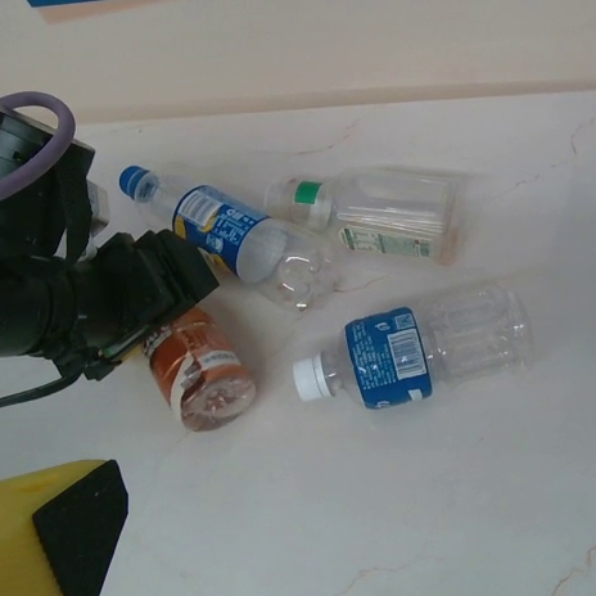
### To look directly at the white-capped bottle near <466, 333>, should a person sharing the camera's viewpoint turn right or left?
Right.

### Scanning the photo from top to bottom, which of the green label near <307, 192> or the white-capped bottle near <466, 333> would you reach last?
The white-capped bottle.

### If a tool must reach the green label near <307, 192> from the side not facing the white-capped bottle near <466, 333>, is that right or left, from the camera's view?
Left.

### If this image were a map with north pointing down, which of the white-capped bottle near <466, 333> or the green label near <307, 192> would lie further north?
The white-capped bottle.

